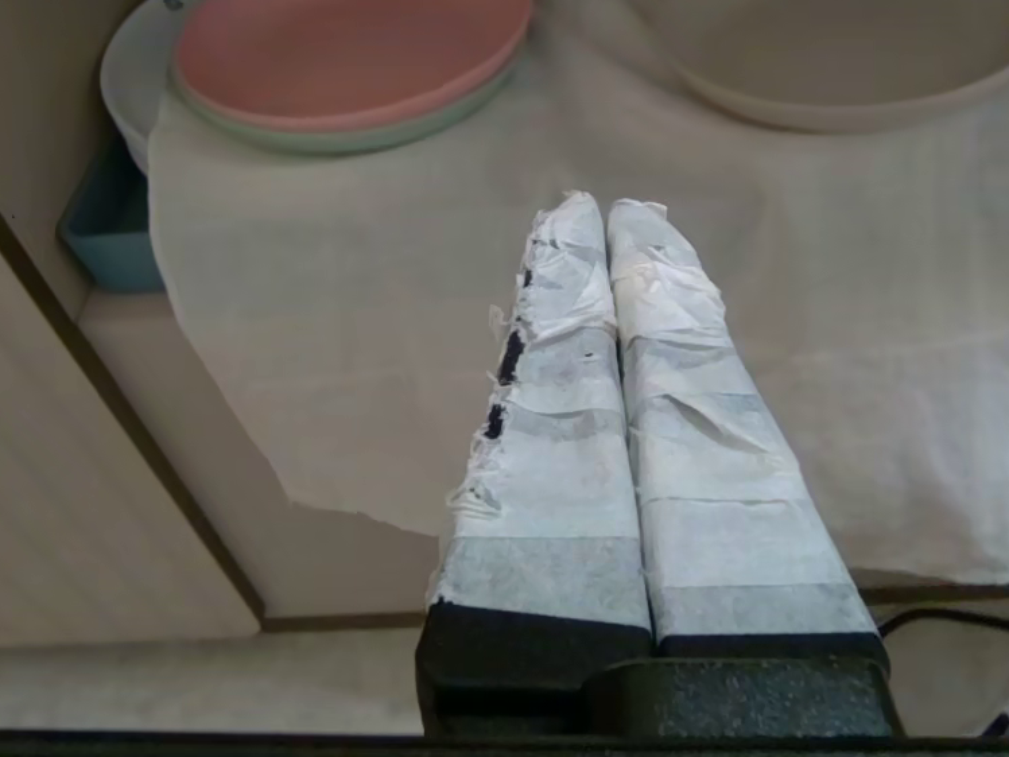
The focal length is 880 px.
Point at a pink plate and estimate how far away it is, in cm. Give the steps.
Pixel: (376, 20)
Edges: (175, 58), (531, 10)
Apparent size = √((531 - 175)² + (58 - 10)²) = 359 px
Real size ≈ 19.5 cm
Depth = focal length · real size / apparent size = 880 · 19.5 / 359 = 47.8 cm
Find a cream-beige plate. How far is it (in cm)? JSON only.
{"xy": [861, 20], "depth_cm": 48.2}
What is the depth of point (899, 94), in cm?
44.0
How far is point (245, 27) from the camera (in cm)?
51.7
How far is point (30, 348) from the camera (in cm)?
45.5
